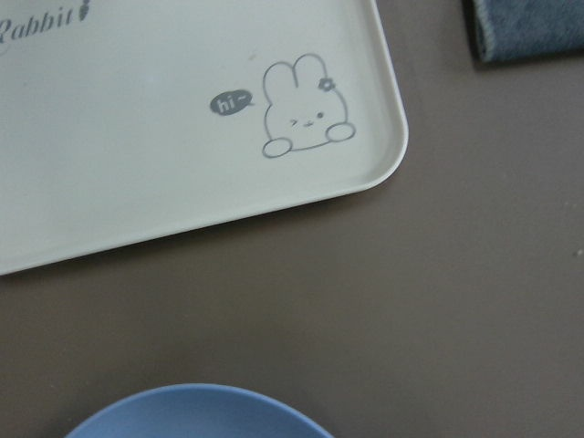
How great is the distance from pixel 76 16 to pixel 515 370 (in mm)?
364

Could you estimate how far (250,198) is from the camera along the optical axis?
0.26 meters

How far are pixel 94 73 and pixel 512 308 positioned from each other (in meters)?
0.30

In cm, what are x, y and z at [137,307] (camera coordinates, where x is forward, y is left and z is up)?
(26.2, 9.7, -5.6)

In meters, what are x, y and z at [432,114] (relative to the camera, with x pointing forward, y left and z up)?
(0.262, -0.086, 0.064)

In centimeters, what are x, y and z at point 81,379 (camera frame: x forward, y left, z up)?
(25.9, 13.0, -9.9)

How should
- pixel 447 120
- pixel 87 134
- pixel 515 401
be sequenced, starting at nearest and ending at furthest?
pixel 515 401 < pixel 447 120 < pixel 87 134

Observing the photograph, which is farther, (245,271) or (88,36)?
(88,36)

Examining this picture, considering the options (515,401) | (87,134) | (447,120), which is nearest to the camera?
(515,401)

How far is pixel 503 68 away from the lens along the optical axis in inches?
10.33

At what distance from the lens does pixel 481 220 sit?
0.25m

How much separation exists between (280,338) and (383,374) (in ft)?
0.21

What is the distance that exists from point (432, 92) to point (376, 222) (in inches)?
3.52

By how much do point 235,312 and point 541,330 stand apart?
176mm

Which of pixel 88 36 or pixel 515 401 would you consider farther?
pixel 88 36

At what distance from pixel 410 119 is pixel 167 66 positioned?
16.4 centimetres

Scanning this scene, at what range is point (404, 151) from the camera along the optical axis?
0.25 m

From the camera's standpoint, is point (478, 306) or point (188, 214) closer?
point (478, 306)

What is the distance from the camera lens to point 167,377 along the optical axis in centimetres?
25.4

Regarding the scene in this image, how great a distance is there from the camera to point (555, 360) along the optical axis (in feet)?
0.77

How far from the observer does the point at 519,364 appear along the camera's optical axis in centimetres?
23.7

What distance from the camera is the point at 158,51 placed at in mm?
286

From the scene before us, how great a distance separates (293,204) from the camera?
25.2 centimetres
